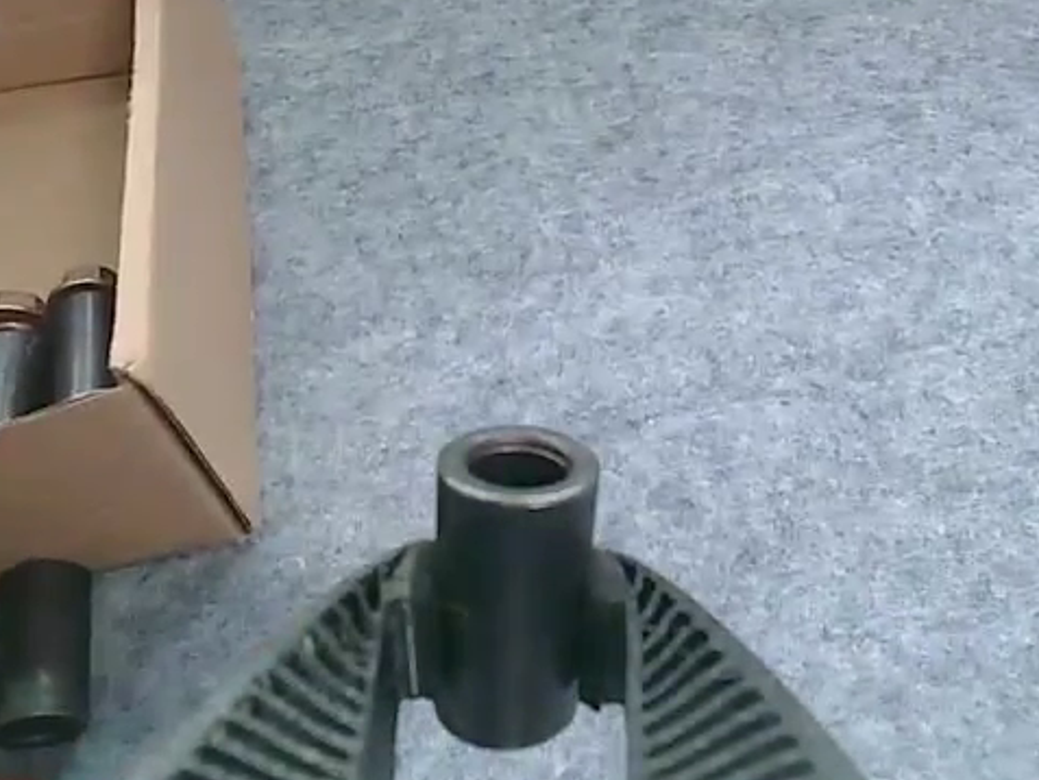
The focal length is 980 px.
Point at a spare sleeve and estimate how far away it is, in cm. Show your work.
Position in the image: (40, 654)
Endpoints: (36, 747), (41, 562)
Span in pixels = √((41 - 36)² + (747 - 562)²) = 185 px
Real span ≈ 3.6 cm
Depth = focal length × real span / span in pixels = 980 × 3.6 / 185 = 19.1 cm
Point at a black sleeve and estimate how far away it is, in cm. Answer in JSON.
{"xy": [510, 589], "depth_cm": 11.0}
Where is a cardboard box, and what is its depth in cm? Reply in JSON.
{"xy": [184, 260], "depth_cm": 21.3}
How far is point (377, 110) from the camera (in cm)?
31.5
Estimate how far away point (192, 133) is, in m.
0.242
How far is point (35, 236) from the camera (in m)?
0.283
